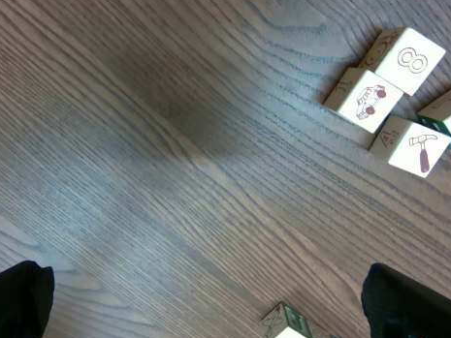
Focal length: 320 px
* **distance from camera to the pale cube at [403, 56] (centimeters):** 18.8
* **gripper opening for the pale cube at [403, 56] (centimeters):** 3.8
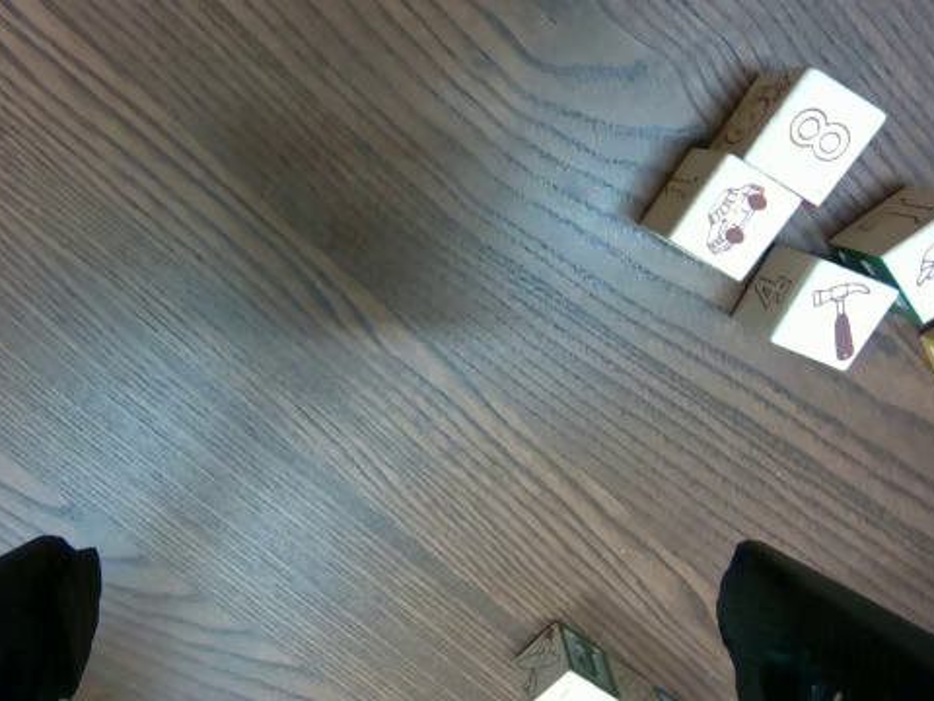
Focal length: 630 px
* **distance from camera to the pale cube at [802, 127] (centimeters):** 18.8
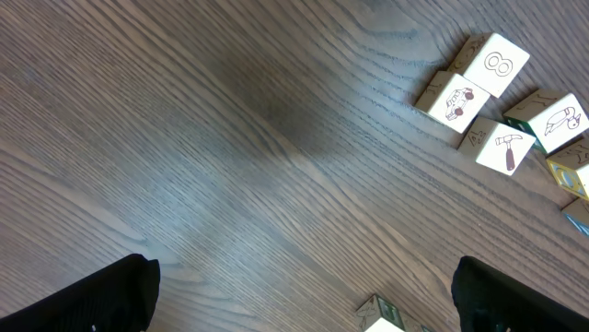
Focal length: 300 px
* **distance from camera to the pale cube at [490, 61] (centimeters):** 18.9
